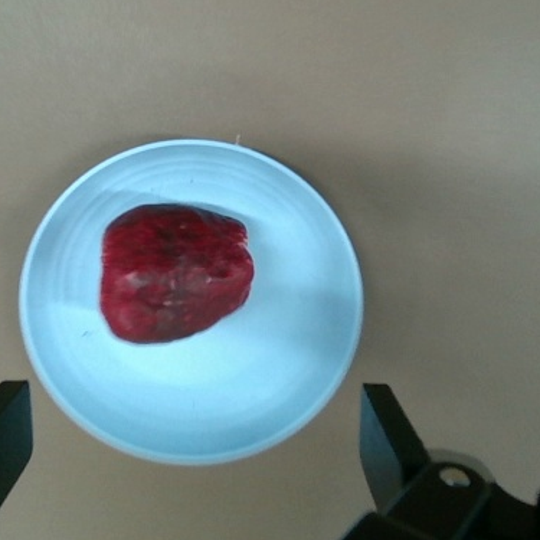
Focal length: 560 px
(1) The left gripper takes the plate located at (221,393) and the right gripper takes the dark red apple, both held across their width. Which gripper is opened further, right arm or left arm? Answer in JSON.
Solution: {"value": "left arm"}
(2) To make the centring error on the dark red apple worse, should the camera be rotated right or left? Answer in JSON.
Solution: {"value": "right"}
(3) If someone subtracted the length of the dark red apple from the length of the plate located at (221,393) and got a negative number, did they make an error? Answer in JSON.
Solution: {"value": "yes"}
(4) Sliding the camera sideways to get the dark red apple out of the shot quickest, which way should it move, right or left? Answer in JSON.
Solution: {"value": "right"}
